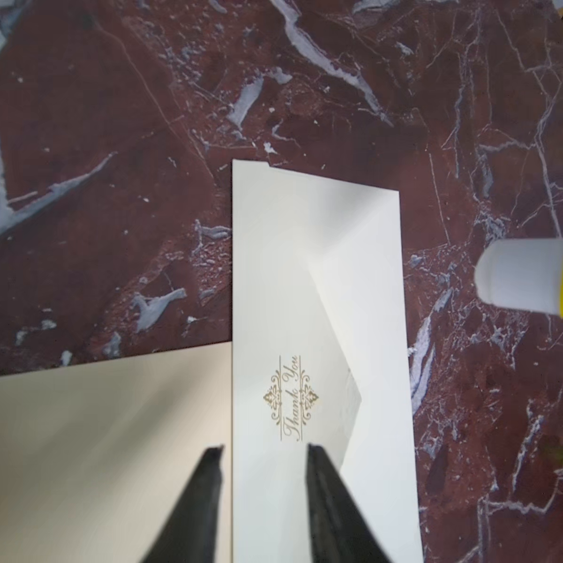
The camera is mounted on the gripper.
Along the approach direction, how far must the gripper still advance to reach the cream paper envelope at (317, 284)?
The cream paper envelope at (317, 284): 0.093 m.
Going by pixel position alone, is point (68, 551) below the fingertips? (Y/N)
Y.
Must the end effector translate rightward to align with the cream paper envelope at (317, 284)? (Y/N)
Y
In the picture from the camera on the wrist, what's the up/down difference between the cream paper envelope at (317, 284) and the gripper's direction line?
Offset is 0.007 m up.
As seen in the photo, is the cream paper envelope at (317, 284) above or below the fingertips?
In the photo, the cream paper envelope at (317, 284) is above the fingertips.
